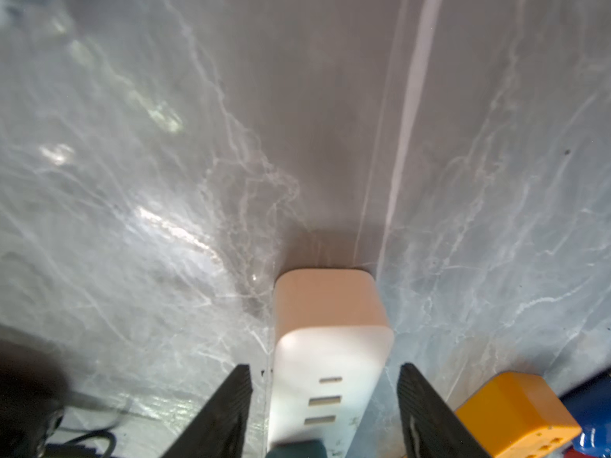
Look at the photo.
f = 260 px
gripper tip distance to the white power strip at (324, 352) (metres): 0.019
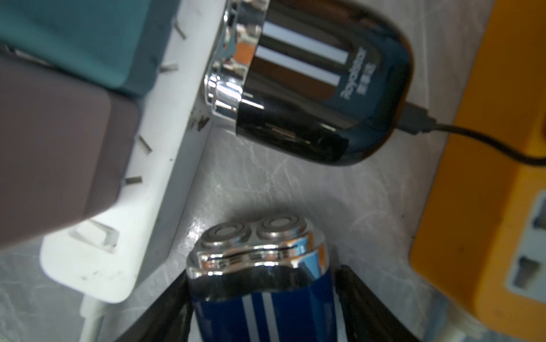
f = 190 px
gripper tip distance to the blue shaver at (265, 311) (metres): 0.027
